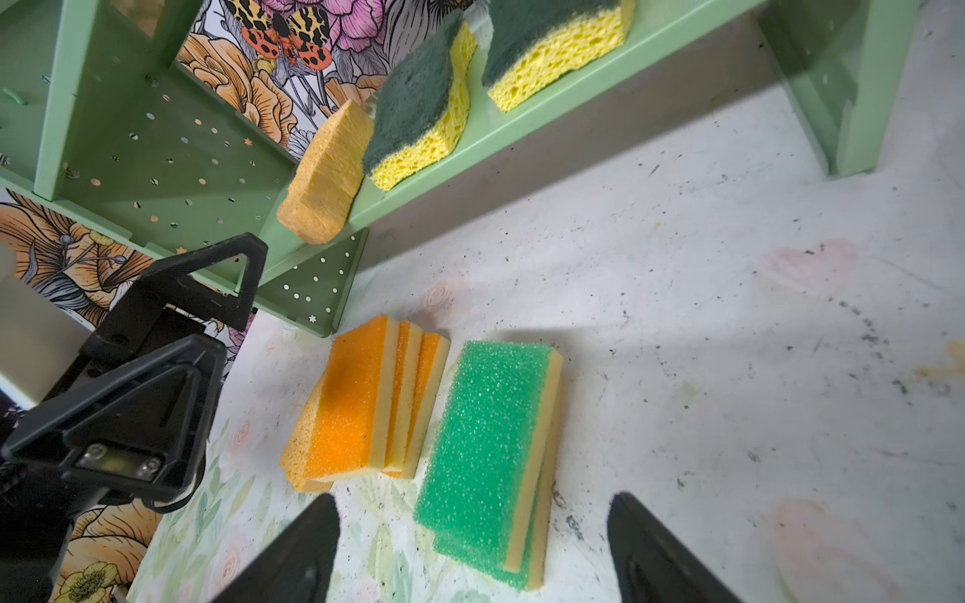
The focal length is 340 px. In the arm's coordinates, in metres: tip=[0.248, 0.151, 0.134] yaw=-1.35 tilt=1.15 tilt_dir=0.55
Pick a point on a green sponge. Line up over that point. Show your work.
Green sponge: at (474, 505)
Spot straight below the gripper: (611, 530)
Offset right in the image ~ -0.060 m
Offset up in the image ~ 0.011 m
Image right, in the arm's axes = (cos(yaw), sin(yaw)) = (cos(-1.35), sin(-1.35)) = (0.219, -0.976)
Image up, in the arm's axes = (-sin(yaw), cos(yaw)) = (0.976, 0.219)
Move = offset right * image right + offset up * image up = -0.060 * (0.219, -0.976) + 0.011 * (0.976, 0.219) = (-0.002, 0.061) m
New position = tip + move = (0.248, 0.151) + (-0.002, 0.061) = (0.246, 0.212) m
Length of the move = sqrt((-0.002)**2 + 0.061**2) = 0.061 m
Lined up before the move (within 0.02 m)? 0.061 >= 0.02, so no
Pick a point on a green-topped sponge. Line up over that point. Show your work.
Green-topped sponge: at (423, 95)
Spot straight below the gripper: (611, 530)
Offset right in the image ~ -0.016 m
Offset up in the image ~ 0.200 m
Image right, in the arm's axes = (cos(yaw), sin(yaw)) = (cos(-1.35), sin(-1.35)) = (0.219, -0.976)
Image up, in the arm's axes = (-sin(yaw), cos(yaw)) = (0.976, 0.219)
Move = offset right * image right + offset up * image up = -0.016 * (0.219, -0.976) + 0.200 * (0.976, 0.219) = (0.192, 0.059) m
New position = tip + move = (0.248, 0.151) + (0.192, 0.059) = (0.440, 0.210) m
Length of the move = sqrt(0.192**2 + 0.059**2) = 0.201 m
Lined up before the move (within 0.02 m)? 0.201 >= 0.02, so no
